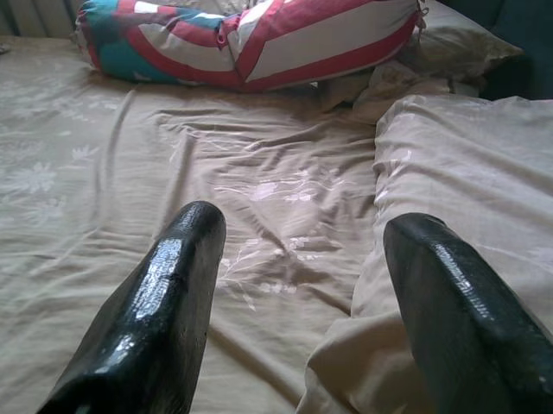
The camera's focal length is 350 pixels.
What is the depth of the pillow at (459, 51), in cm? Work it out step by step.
True span: about 14.4 cm
Edge pixels: (445, 76), (476, 23)
Span in pixels = sqrt((476 - 445)^2 + (76 - 23)^2) = 61 px
Distance = focal length * true span / span in pixels = 350 * 14.4 / 61 = 82.6 cm
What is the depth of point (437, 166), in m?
0.463
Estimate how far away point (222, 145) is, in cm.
70.2
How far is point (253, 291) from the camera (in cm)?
40.6
